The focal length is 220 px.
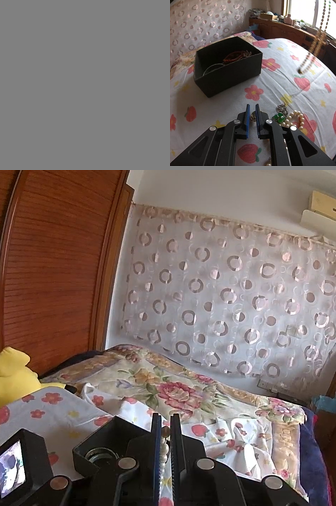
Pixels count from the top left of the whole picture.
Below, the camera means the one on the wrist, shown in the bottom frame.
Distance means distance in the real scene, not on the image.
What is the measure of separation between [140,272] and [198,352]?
103.0cm

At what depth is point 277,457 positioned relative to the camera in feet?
2.522

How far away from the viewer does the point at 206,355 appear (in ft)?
7.062

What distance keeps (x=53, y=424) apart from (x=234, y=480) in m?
0.457

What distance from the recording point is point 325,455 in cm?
124.8

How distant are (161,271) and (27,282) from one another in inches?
59.17

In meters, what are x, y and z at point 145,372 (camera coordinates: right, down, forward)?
(-0.133, 0.204, 1.293)

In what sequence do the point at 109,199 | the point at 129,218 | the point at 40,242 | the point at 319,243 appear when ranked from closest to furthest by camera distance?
the point at 40,242 → the point at 109,199 → the point at 319,243 → the point at 129,218

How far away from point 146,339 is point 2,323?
167.9 centimetres

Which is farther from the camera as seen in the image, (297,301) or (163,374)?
(297,301)

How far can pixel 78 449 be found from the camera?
0.987 ft

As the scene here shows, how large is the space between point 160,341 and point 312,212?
1.999 m

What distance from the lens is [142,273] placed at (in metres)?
2.231

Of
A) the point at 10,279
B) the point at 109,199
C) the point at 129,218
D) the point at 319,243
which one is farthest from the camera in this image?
the point at 129,218

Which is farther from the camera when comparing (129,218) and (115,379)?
(129,218)

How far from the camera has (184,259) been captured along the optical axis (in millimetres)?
2057

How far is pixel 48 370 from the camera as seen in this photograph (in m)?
1.096

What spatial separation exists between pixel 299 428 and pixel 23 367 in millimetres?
1395

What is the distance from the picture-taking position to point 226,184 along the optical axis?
5.811 ft

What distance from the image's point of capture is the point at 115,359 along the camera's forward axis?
133.8 centimetres

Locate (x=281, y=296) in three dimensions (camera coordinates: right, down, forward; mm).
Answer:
(1025, -404, 1790)

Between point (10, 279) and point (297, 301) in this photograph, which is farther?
point (297, 301)

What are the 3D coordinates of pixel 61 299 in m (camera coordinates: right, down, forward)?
(-0.574, -0.225, 1.079)
